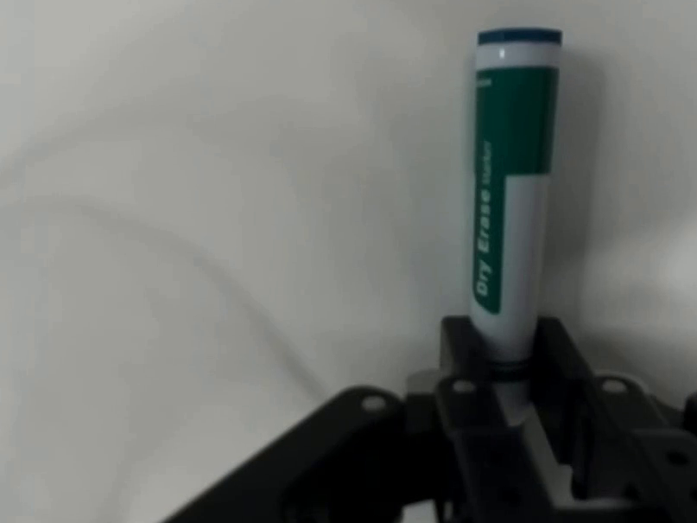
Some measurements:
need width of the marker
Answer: 1.6 cm
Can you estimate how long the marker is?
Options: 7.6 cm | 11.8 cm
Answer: 7.6 cm
